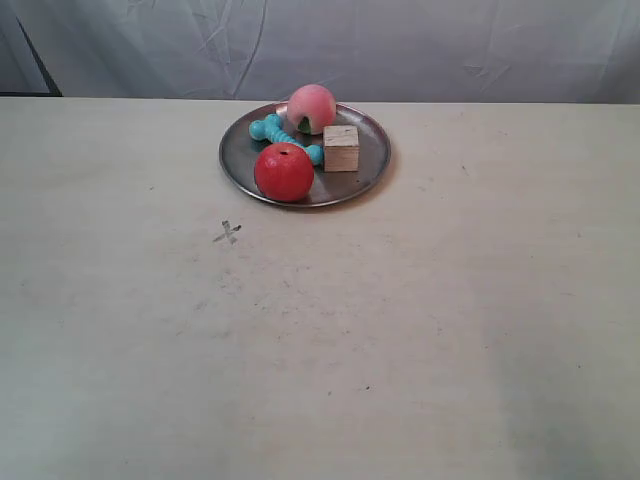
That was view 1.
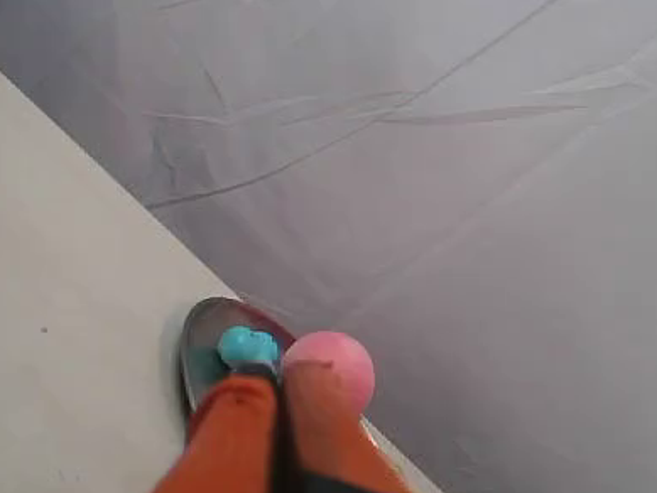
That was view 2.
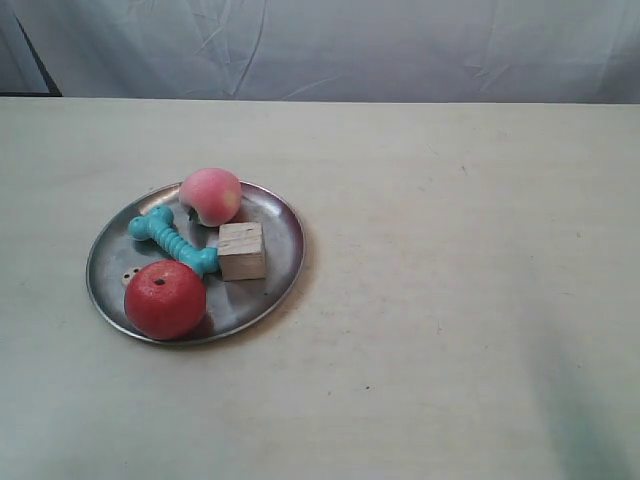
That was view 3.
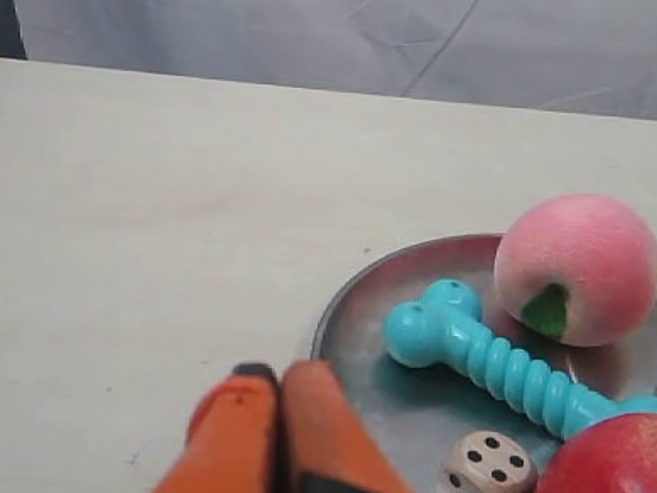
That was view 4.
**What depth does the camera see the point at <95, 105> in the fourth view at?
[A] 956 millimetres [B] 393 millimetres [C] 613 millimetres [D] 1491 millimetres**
C

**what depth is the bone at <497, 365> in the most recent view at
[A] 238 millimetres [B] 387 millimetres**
B

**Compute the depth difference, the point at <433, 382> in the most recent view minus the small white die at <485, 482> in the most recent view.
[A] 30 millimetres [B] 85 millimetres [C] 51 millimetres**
B

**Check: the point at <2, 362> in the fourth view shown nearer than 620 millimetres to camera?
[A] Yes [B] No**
A

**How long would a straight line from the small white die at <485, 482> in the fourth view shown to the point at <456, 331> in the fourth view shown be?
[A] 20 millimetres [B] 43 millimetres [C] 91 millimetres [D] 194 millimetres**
C

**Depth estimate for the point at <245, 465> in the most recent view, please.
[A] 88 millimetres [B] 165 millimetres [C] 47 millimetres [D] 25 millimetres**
A

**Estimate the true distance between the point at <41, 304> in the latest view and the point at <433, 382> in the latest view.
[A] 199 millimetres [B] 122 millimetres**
A

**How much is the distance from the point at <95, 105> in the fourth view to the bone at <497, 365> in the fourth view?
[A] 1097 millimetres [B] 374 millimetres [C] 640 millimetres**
B

